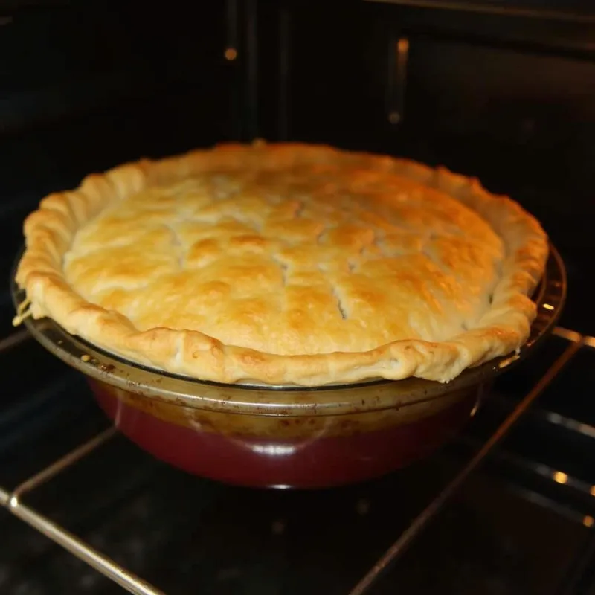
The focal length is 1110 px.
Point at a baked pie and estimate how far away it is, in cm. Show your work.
Position in the image: (287, 265)
Edges: (23, 258), (540, 273)
Size in the image = sqrt((540 - 23)**2 + (273 - 258)**2) = 517 px
Actual size ~ 23.3 cm
Distance from the camera = focal length * actual size / size in the image = 1110 * 23.3 / 517 = 50.0 cm
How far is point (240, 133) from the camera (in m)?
0.664
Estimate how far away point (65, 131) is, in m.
0.556
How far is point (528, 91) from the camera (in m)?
0.562
